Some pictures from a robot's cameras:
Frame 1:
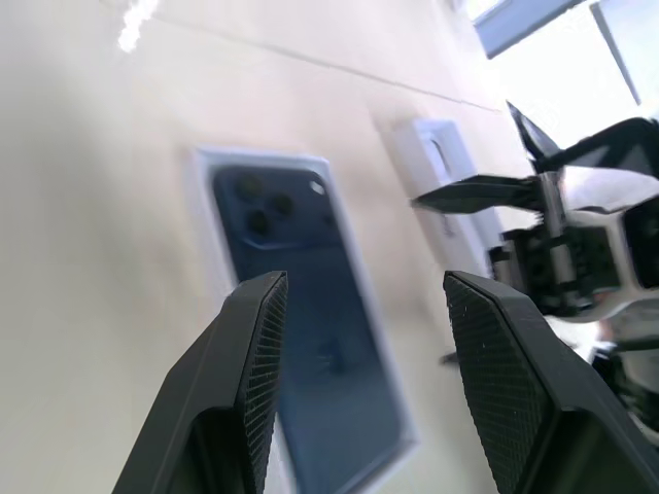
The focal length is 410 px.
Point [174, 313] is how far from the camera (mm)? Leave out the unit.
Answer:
174
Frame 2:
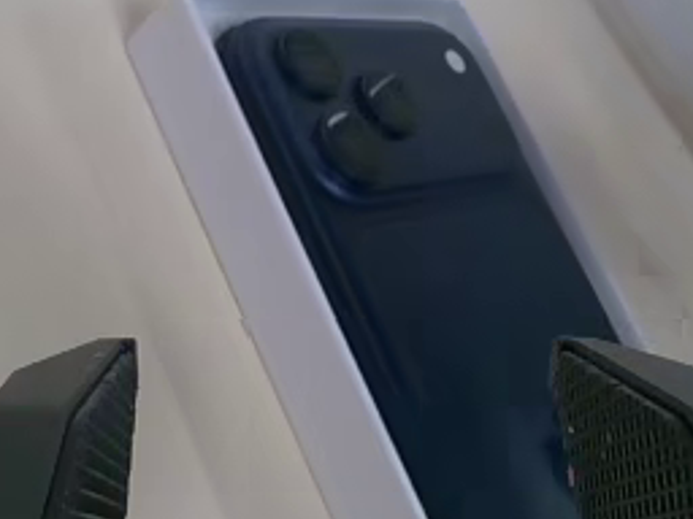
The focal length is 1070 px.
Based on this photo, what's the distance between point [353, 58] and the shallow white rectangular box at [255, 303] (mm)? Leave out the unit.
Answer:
59
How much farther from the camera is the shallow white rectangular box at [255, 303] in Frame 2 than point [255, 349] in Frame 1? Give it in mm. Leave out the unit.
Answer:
131
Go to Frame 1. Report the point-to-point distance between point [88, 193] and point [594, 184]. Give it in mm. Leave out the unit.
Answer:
1125
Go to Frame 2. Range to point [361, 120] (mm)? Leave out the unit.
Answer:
215
